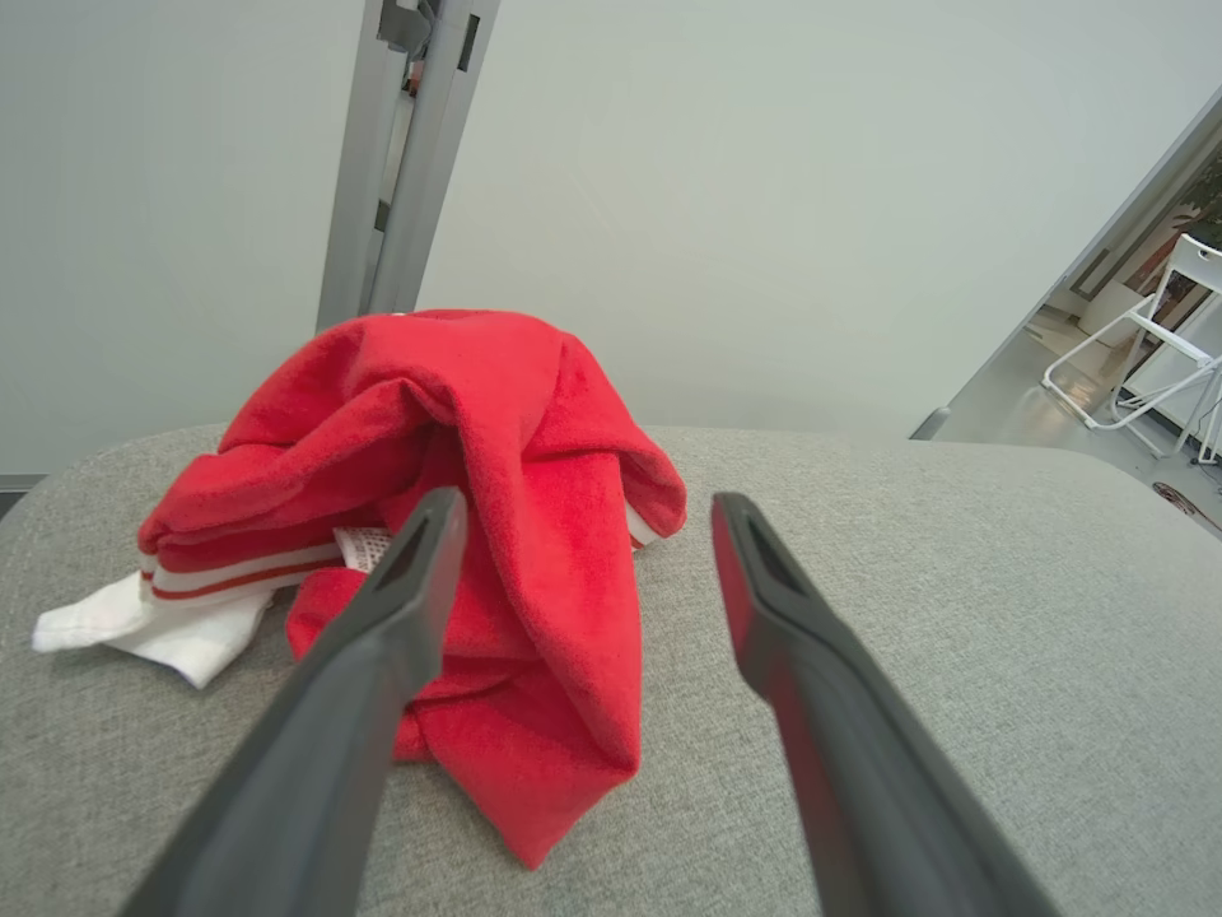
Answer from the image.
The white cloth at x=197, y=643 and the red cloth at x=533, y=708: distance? ~98 mm
